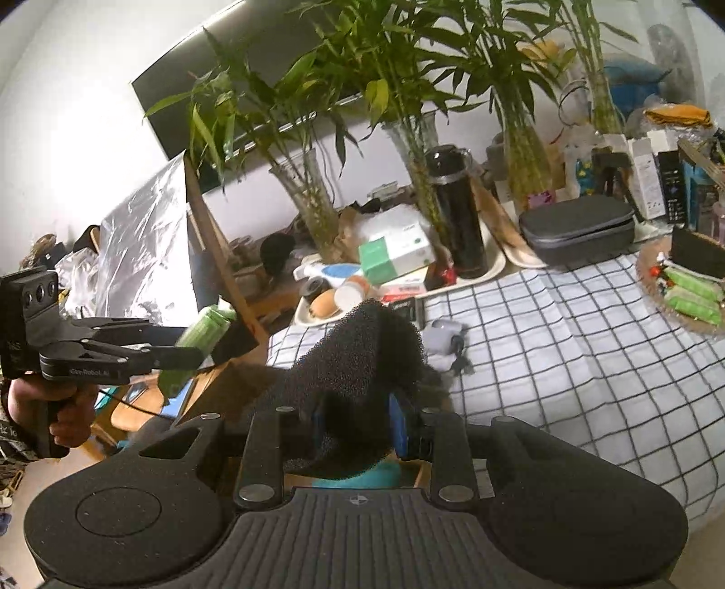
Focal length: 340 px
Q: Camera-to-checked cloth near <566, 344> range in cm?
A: About 39.9 centimeters from the camera.
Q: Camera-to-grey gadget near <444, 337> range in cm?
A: About 48.4 centimeters from the camera.
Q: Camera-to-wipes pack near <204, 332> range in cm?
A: About 26.4 centimeters from the camera.
